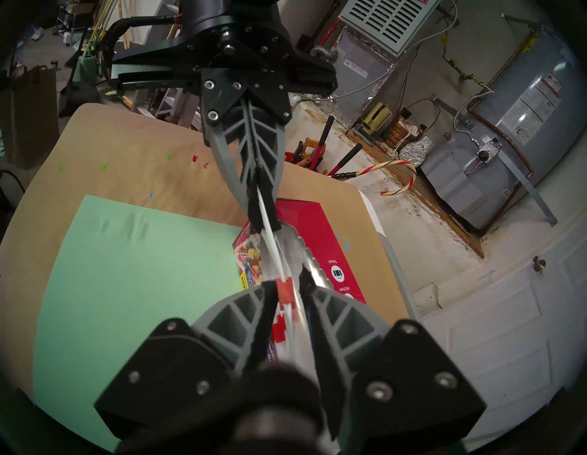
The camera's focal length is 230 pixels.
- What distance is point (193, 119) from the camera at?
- 121.6 cm
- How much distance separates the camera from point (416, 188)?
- 122.6 cm
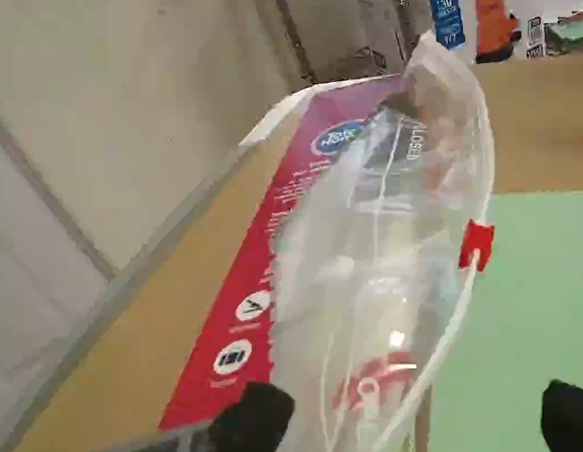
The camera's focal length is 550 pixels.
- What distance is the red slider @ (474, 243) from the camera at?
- 14.1 cm
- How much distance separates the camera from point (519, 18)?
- 77.7 cm
